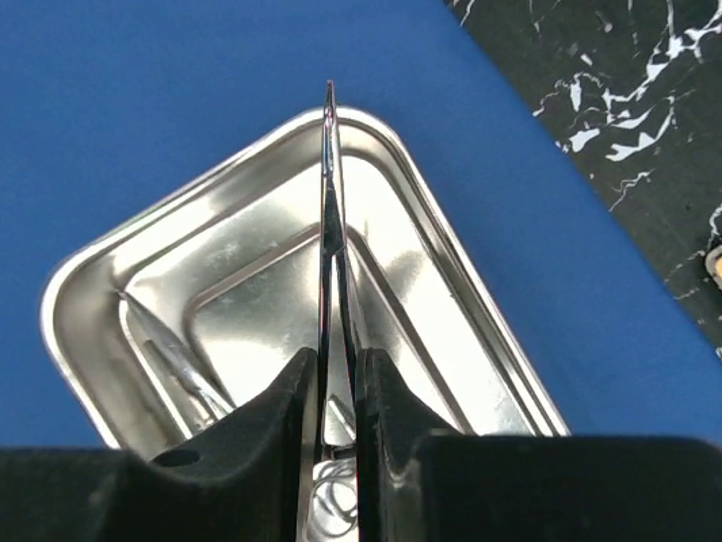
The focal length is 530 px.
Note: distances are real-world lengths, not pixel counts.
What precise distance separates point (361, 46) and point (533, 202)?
104 mm

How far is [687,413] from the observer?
0.23m

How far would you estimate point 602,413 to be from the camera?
0.24 meters

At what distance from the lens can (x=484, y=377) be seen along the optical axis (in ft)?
0.79

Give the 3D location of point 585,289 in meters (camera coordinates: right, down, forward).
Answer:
(0.102, 0.008, 0.239)

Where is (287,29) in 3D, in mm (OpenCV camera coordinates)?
(-33, -109, 245)

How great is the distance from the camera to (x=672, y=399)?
0.24m

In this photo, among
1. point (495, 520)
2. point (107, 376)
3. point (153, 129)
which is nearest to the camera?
point (495, 520)

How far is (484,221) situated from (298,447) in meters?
0.17

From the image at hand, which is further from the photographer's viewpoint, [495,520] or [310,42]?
[310,42]

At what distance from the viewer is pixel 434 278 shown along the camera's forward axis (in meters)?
0.24

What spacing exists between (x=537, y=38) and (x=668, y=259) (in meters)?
0.12

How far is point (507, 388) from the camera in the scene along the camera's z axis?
241 millimetres

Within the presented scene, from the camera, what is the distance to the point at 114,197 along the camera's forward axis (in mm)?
249

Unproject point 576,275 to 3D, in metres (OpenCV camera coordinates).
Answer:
(0.097, 0.002, 0.239)

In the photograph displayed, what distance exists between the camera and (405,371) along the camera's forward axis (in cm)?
24.4

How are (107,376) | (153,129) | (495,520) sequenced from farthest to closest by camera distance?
(153,129) > (107,376) > (495,520)

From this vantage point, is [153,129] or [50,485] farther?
[153,129]

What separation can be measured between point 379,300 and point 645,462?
0.698ft

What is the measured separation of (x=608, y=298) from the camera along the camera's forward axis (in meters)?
0.24

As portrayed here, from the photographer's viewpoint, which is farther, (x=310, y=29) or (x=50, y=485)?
(x=310, y=29)

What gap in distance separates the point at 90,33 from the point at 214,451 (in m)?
0.24

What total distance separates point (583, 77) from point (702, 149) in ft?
0.21
